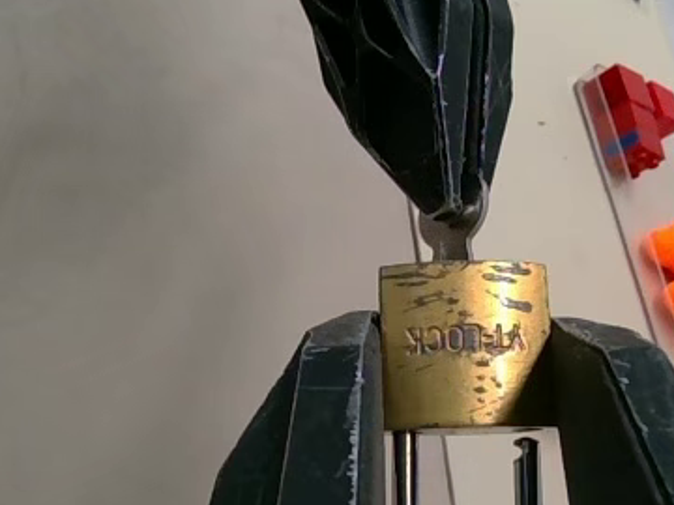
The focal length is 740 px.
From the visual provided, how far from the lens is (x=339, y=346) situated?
0.09 meters

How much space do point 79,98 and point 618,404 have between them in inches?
8.76

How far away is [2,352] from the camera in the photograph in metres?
0.20

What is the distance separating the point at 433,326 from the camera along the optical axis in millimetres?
102

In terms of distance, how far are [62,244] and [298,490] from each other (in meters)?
0.18

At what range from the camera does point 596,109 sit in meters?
0.49

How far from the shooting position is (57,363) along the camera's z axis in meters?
0.21

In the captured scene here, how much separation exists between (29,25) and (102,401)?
0.412 feet

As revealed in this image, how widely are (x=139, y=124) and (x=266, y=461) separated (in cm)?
21.3

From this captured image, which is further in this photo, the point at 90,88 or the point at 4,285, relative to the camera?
the point at 90,88

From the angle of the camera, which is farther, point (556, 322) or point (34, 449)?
point (34, 449)

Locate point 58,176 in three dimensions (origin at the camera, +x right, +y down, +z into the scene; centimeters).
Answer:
(-8.5, -2.3, 23.7)

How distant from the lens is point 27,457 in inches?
7.75

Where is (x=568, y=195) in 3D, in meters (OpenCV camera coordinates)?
(0.139, -0.035, 0.437)

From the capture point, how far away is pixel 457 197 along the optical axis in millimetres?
109

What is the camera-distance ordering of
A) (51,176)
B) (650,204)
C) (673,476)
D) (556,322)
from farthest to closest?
(650,204) → (51,176) → (556,322) → (673,476)

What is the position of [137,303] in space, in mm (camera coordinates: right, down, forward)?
(-61, 16, 235)

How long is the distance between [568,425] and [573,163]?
0.39 m

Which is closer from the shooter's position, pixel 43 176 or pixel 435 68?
pixel 435 68

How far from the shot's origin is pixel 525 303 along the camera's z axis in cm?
10.4

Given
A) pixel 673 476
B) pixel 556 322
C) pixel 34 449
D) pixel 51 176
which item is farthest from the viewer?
pixel 51 176

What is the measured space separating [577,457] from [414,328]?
28 mm

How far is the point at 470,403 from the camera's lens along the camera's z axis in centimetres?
9.7
